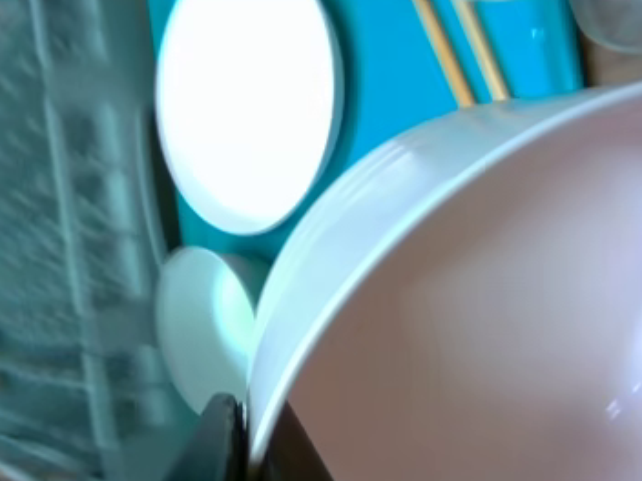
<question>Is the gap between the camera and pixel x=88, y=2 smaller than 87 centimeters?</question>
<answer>Yep</answer>
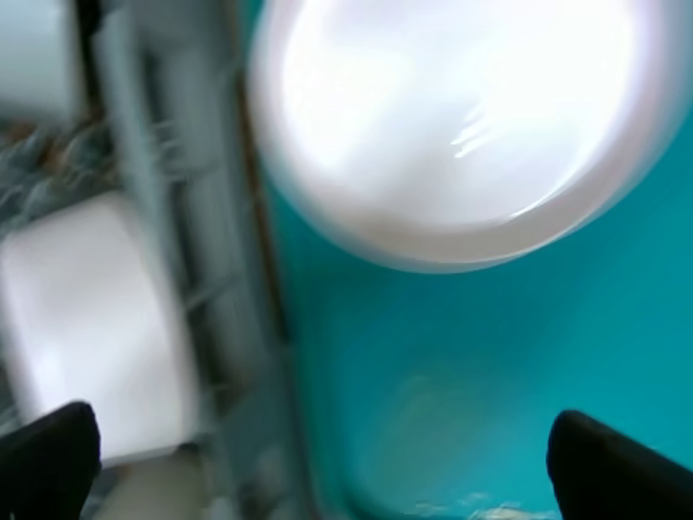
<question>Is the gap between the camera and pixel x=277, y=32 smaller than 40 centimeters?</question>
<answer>Yep</answer>
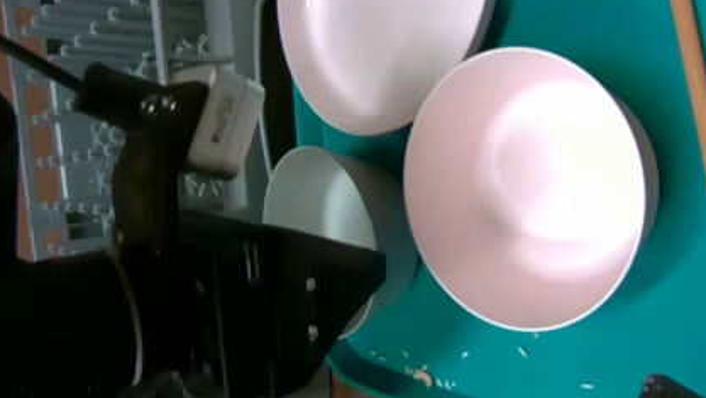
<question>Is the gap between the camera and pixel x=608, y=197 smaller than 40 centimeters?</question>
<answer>Yep</answer>
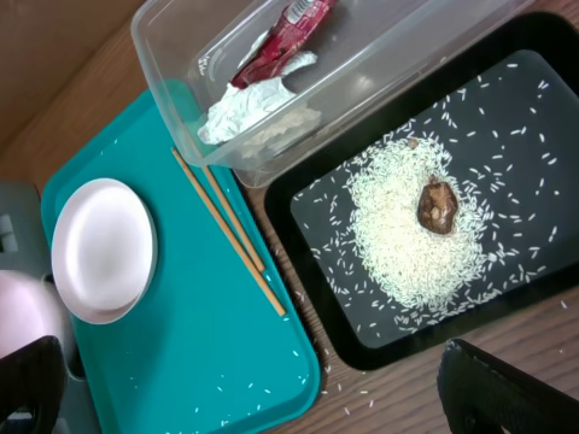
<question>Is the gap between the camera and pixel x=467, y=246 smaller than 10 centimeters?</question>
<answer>Nope</answer>
